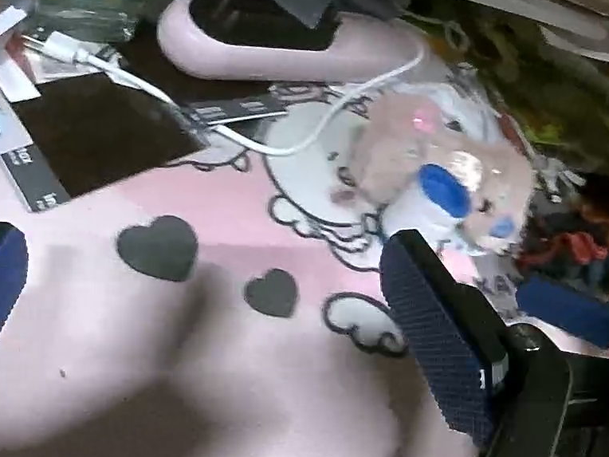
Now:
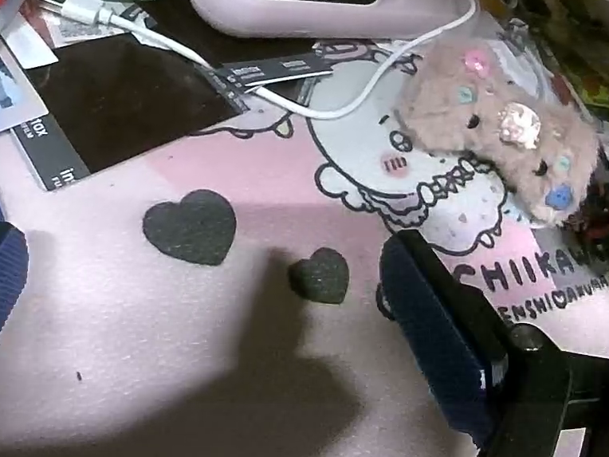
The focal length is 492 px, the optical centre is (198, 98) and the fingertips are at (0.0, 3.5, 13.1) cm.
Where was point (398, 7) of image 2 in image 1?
[351, 53]
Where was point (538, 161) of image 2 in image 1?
[481, 199]
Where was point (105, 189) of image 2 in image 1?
[83, 212]
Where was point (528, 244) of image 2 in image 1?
[466, 270]
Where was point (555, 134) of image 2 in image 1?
[495, 171]
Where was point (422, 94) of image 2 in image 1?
[371, 133]
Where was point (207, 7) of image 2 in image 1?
[174, 51]
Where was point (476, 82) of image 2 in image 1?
[422, 123]
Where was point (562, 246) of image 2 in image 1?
[501, 272]
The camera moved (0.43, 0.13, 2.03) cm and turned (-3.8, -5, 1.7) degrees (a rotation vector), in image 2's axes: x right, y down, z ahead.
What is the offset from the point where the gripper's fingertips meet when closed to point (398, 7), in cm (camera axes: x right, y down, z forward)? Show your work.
Match in image 1: (351, 53)
Lens distortion: too large to triangulate
Depth by eye ≈ 23.3 cm
Right of the camera ≈ 10.2 cm
Down from the camera ≈ -4.7 cm
From the fingertips = (right, down, depth) - fingertips = (10.2, -4.7, 23.3) - (0.0, 3.5, 13.1) = (10.2, -8.2, 10.2) cm
Between the fingers? no
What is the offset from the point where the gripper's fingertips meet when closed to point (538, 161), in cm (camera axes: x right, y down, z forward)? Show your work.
Match in image 1: (481, 199)
Lens distortion: too large to triangulate
Depth by eye ≈ 17.9 cm
Right of the camera ≈ 15.1 cm
Down from the camera ≈ 2.8 cm
From the fingertips = (right, down, depth) - fingertips = (15.1, 2.8, 17.9) - (0.0, 3.5, 13.1) = (15.1, -0.7, 4.8) cm
Between the fingers? no
